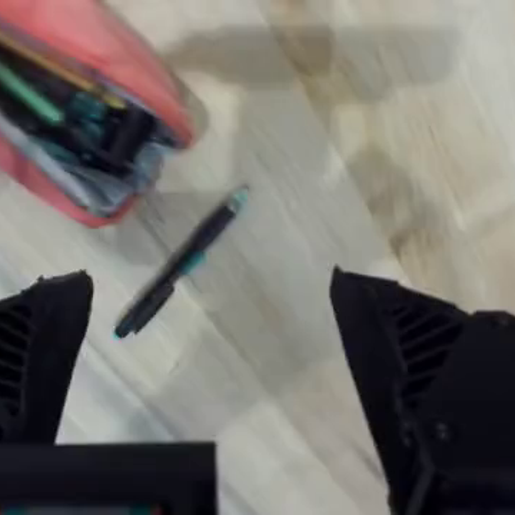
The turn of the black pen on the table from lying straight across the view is 49°.
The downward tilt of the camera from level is 66°.
